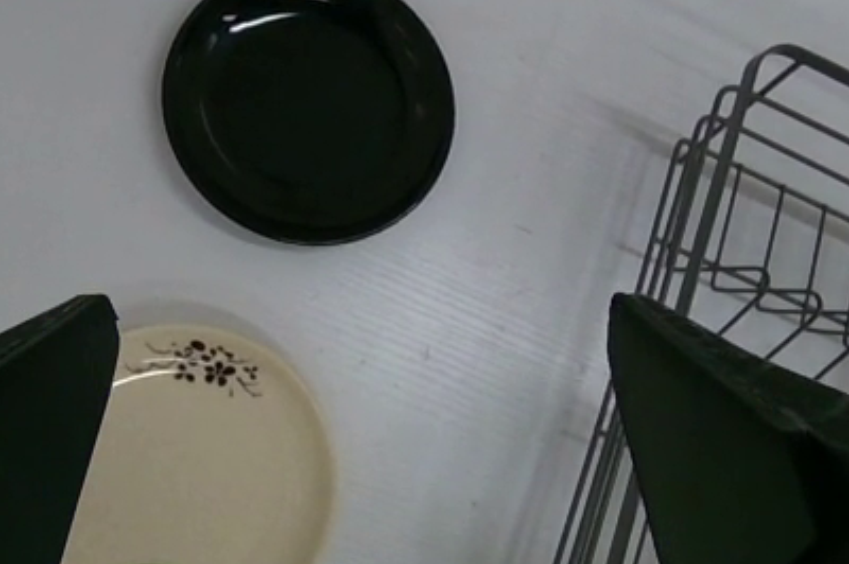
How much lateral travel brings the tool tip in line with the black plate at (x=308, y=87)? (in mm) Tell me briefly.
For the black plate: 35 millimeters to the left.
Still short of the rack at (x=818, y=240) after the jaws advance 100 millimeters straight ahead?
yes
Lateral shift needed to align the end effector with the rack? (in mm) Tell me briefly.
269 millimeters to the right or so.
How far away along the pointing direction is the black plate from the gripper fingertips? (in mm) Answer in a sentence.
The black plate is 248 millimeters ahead.
